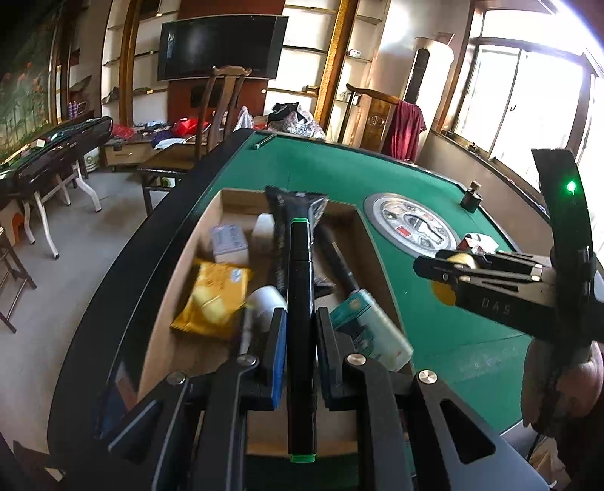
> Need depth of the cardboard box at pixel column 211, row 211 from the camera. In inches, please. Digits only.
11.0
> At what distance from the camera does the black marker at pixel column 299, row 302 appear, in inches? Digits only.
4.7
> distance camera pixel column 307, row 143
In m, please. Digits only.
0.663
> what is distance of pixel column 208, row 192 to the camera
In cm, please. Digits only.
36.4
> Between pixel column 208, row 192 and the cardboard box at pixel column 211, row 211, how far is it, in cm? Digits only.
10.7
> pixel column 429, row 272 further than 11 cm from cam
Yes.
